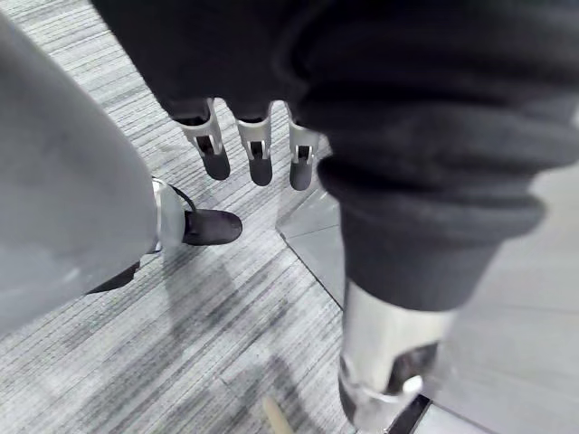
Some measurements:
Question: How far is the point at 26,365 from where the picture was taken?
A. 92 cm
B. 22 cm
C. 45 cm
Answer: C. 45 cm

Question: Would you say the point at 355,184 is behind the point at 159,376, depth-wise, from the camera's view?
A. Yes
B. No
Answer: B. No

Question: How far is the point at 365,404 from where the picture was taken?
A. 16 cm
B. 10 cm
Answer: B. 10 cm

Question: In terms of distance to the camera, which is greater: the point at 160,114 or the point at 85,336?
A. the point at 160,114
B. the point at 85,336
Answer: A. the point at 160,114

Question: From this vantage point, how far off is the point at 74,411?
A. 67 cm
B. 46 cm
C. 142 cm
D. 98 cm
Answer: B. 46 cm

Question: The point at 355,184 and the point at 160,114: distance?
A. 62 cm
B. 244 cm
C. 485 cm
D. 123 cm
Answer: A. 62 cm

